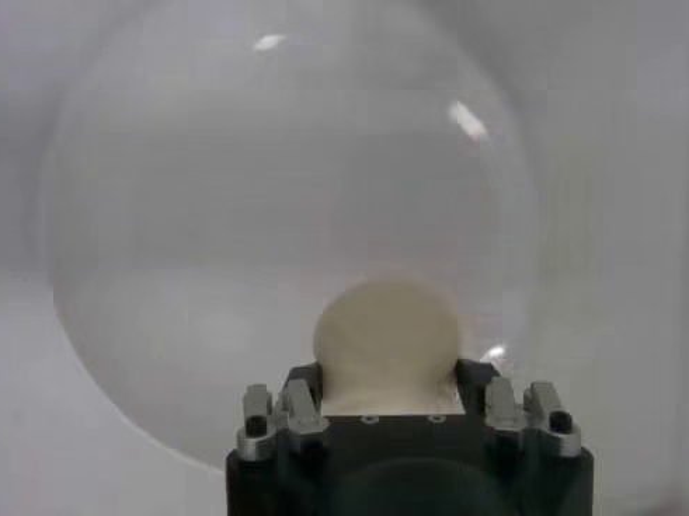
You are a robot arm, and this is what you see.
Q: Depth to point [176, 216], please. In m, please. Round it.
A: Approximately 0.29 m
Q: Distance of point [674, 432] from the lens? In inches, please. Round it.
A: Approximately 16 in
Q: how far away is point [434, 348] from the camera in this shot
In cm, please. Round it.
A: Approximately 22 cm
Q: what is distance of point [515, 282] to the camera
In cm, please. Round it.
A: Approximately 34 cm
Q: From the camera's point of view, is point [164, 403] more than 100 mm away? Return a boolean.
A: True
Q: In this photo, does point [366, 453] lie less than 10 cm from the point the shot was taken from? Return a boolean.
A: False
